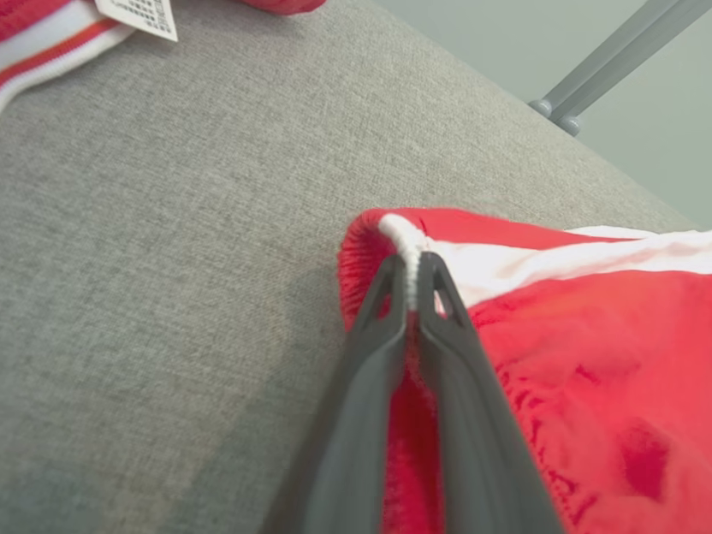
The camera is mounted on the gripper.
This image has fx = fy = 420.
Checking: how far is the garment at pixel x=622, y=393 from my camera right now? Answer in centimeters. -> It's roughly 16 cm from the lens.
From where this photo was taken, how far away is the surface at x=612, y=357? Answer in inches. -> Close to 6 in.
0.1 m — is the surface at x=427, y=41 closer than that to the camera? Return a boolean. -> False
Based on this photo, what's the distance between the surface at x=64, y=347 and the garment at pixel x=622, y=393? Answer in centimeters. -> ~19 cm
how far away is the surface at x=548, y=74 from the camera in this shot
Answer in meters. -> About 0.56 m.
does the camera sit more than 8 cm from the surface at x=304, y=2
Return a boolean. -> True
